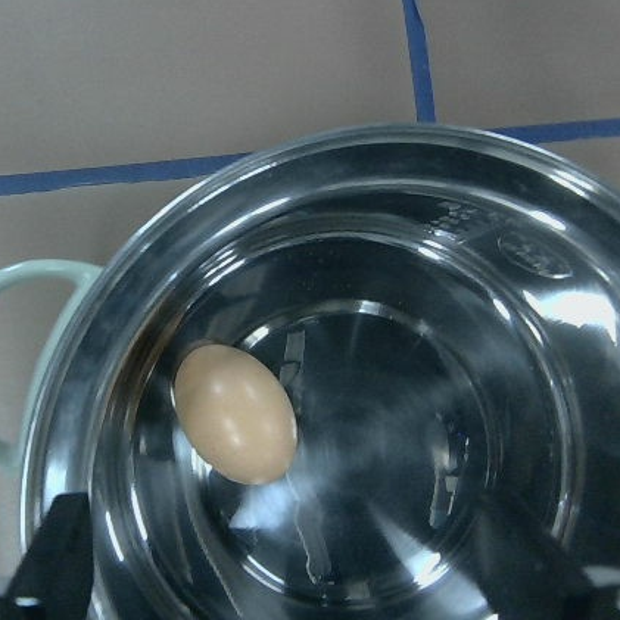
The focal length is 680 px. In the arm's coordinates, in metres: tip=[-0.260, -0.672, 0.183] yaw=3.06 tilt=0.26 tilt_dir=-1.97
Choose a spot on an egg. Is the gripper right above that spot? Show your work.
Egg: pixel (233, 405)
Spot straight below the gripper: (237, 449)
Offset right in the image ≈ -0.001 m
Offset up in the image ≈ 0.018 m
Image right, in the arm's axes = (cos(yaw), sin(yaw)) = (cos(3.06), sin(3.06)) = (-0.997, 0.082)
Image up, in the arm's axes = (-sin(yaw), cos(yaw)) = (-0.082, -0.997)
Move = offset right · image right + offset up · image up = -0.001 · (-0.997, 0.082) + 0.018 · (-0.082, -0.997) = (0.000, -0.018) m
Goal = tip + move = (-0.260, -0.672) + (0.000, -0.018) = (-0.260, -0.690) m
Length of the move = √(0.000² + (-0.018)²) = 0.018 m
Lined up (within 0.02 m)? 0.018 < 0.02, so yes
